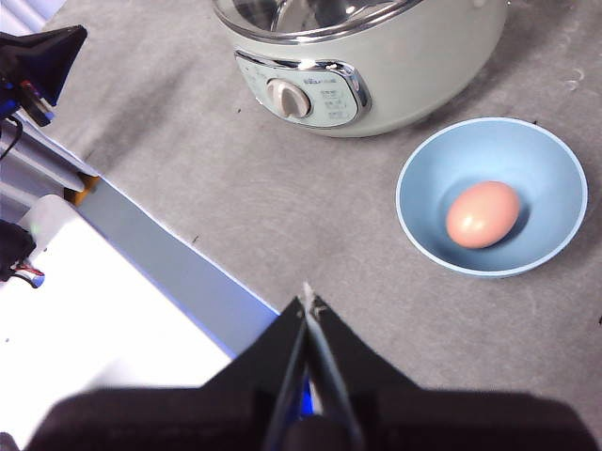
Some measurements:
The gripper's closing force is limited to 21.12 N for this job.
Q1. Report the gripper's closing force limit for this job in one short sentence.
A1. The gripper's closing force limit is 21.12 N.

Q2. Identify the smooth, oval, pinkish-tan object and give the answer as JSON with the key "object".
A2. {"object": "egg"}

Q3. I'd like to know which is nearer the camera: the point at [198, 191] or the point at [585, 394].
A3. The point at [585, 394].

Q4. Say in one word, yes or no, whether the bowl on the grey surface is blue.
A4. Yes

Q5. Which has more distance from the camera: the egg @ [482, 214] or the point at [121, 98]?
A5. The point at [121, 98].

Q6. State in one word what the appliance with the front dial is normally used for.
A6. Cooking

